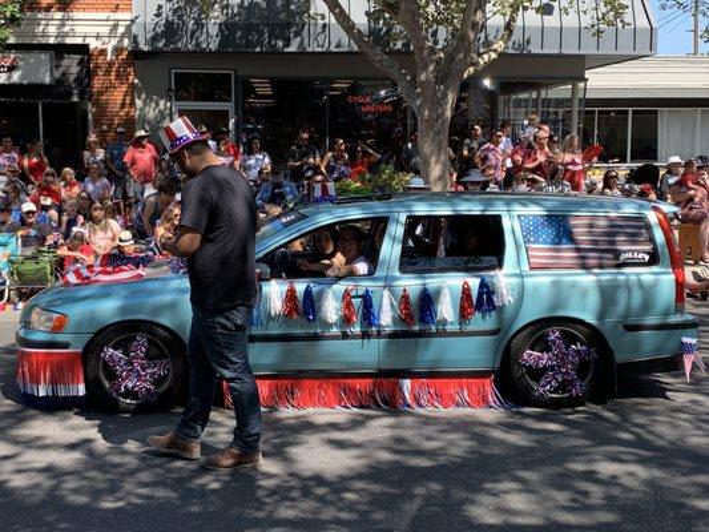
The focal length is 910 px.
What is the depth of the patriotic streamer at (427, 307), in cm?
621.5
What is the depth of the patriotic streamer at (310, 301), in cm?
610.9
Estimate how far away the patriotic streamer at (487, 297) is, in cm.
625.0
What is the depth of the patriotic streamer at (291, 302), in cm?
609.4
